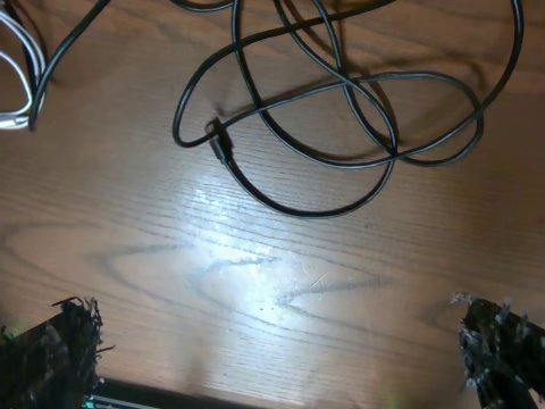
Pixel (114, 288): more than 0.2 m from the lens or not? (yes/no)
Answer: Yes
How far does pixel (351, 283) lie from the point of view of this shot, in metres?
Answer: Looks like 0.356 m.
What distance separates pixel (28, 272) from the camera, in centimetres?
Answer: Somewhere near 39.1 cm.
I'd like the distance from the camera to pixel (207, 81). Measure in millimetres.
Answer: About 301 mm.
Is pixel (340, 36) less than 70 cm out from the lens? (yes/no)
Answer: Yes
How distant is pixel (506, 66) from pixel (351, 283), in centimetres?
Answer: About 22.1 cm, straight-line.
